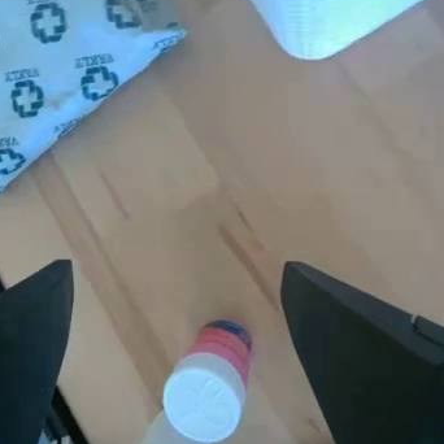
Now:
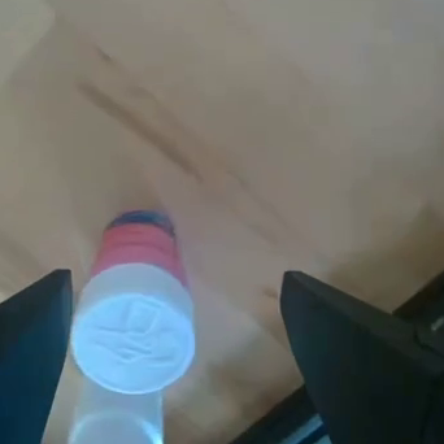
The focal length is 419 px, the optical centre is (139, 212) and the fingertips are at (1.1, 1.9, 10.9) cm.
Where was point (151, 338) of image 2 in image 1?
[213, 405]
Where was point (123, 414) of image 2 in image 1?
out of view
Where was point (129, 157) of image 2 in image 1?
[234, 283]
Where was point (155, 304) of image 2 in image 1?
[221, 385]
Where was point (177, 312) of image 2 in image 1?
[234, 395]
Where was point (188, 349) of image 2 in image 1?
[234, 422]
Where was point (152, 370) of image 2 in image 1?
[208, 427]
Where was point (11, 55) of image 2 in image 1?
[183, 196]
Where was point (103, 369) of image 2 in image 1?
[177, 414]
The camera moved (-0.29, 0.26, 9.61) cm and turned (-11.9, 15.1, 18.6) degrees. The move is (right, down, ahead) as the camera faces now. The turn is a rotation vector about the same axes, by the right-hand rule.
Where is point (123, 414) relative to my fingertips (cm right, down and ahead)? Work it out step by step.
Same point in image 1: out of view, so can't triangulate
Depth by eye ≈ 16.7 cm
Right of the camera = (x − centre x) × depth ÷ focal length = (123 − 139) × 16.7 ÷ 419 = -0.6 cm
Down from the camera = (y − centre y) × depth ÷ focal length = (414 − 212) × 16.7 ÷ 419 = 8.1 cm
Offset = (right, down, depth) − fingertips = (-0.6, 8.1, 16.7) − (1.1, 1.9, 10.9) = (-1.7, 6.2, 5.8) cm
Between the fingers? no
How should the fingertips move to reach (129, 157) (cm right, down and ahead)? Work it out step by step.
Same point in image 1: (234, 283)
Lens distortion: small
Without the rotation = (234, 283) rotated by (11.9, -15.1, -18.6) degrees = (126, 180)
Disparity in y = 180 − 157 = 23 px
Pixels from centre = 180 − 212 = -32 px
Depth = (focal length × move down − pixels from centre × move ahead) ÷ disparity = (419 × 0.26 − (-32) × 9.61) ÷ 23 = (108.94 − (-307.52)) ÷ 23 = 416.46 ÷ 23 = 18.1 cm
Right of the camera = (x − centre x) × depth ÷ focal length = (129 − 139) × 18.1 ÷ 419 = -0.4 cm
Down from the camera = (y − centre y) × depth ÷ focal length = (157 − 212) × 18.1 ÷ 419 = -2.4 cm
Offset = (right, down, depth) − fingertips = (-0.4, -2.4, 18.1) − (1.1, 1.9, 10.9) = (-1.5, -4.3, 7.2) cm
Between the fingers? no
